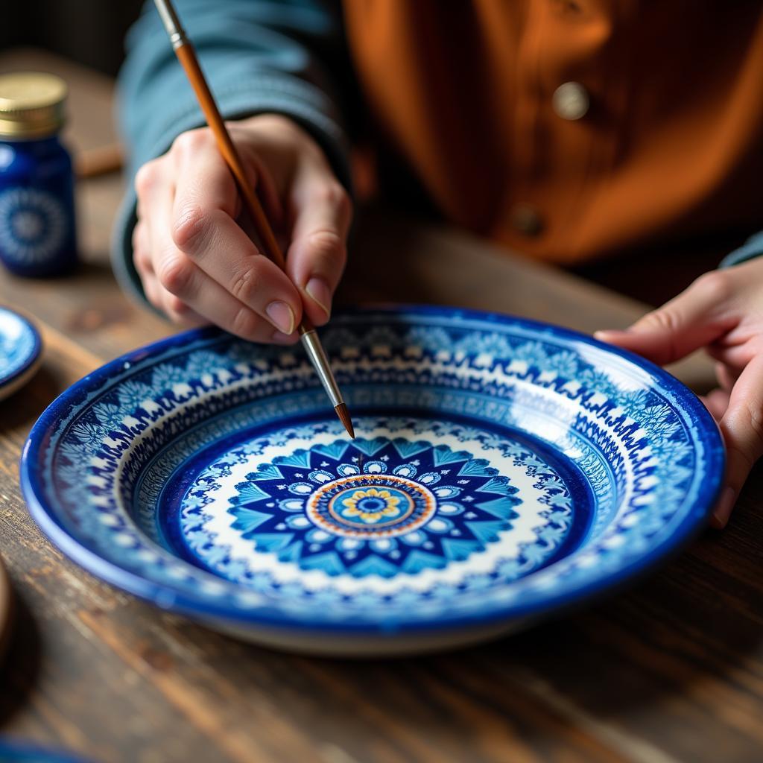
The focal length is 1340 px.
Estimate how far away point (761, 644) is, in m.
0.447
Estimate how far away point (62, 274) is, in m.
0.706
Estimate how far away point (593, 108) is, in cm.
73.4
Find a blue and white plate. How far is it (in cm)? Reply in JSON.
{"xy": [390, 505], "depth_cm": 48.8}
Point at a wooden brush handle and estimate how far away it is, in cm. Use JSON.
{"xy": [229, 153], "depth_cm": 56.4}
